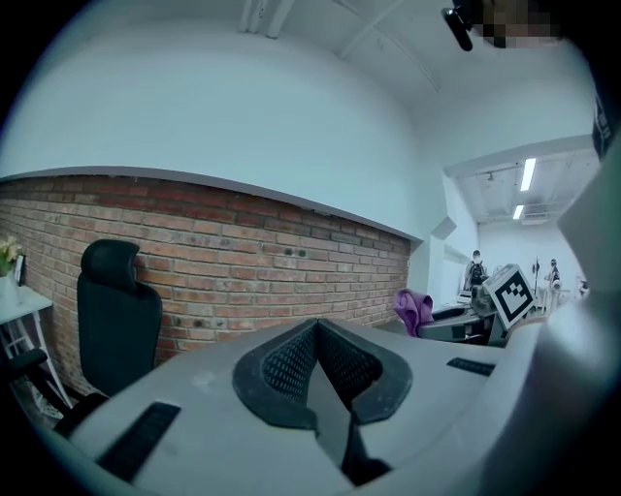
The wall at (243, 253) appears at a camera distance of 0.594 metres.
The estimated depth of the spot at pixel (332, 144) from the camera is 0.664 metres.
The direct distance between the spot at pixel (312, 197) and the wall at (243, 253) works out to 0.385 metres.
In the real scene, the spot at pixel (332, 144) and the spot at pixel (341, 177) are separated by 0.191 metres, point to point.
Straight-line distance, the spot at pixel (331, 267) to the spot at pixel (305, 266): 0.160 metres.
